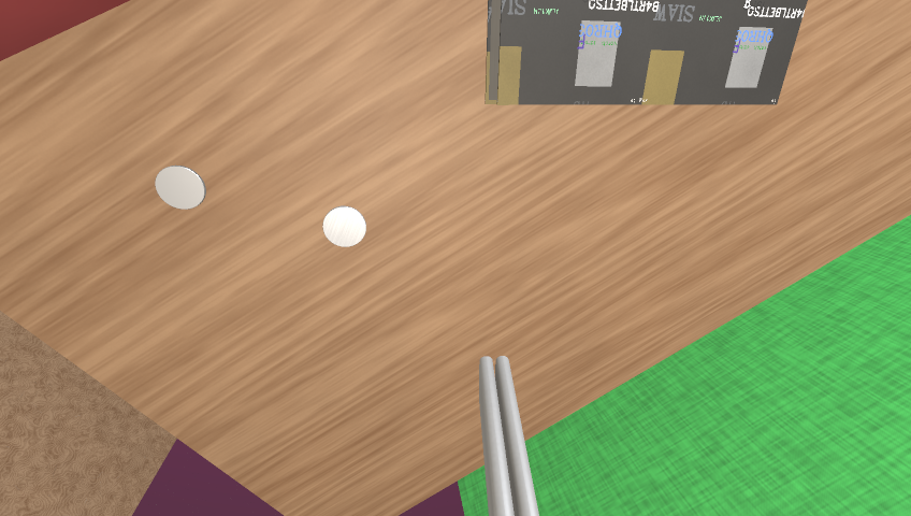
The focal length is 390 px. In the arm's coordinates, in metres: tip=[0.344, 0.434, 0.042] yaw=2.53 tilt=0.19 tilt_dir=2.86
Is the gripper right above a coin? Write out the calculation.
Coin: at (344, 226)
Going straight down, the gripper lands at: (434, 237)
Gap right in the image: about -0.047 m
Gap up in the image: about 0.011 m
Image right, in the arm's axes = (cos(yaw), sin(yaw)) = (cos(2.53), sin(2.53)) = (-0.819, 0.574)
Image up, in the arm's axes = (-sin(yaw), cos(yaw)) = (-0.574, -0.819)
Move = gap right * image right + gap up * image up = -0.047 * (-0.819, 0.574) + 0.011 * (-0.574, -0.819) = (0.032, -0.036) m
New position = tip + move = (0.344, 0.434) + (0.032, -0.036) = (0.376, 0.398) m
Length of the move = sqrt(0.032^2 + (-0.036)^2) = 0.048 m
Lined up (within 0.02 m)? 0.048 >= 0.02, so no
